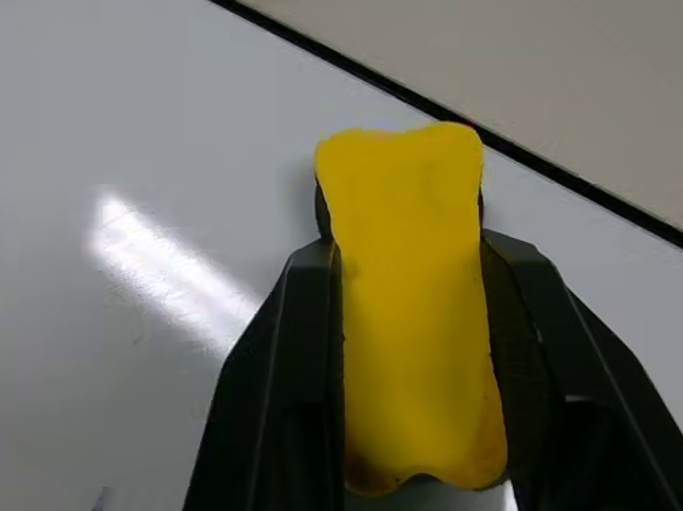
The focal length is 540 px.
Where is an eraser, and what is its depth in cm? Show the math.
Location: (414, 299)
Opposite edges: (396, 132), (425, 474)
Apparent size = √((425 − 396)² + (474 − 132)²) = 343 px
Real size ≈ 6.3 cm
Depth = focal length × real size ÷ apparent size = 540 × 6.3 ÷ 343 = 9.9 cm
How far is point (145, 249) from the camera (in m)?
0.116
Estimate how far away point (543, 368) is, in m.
0.067
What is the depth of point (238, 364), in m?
0.069
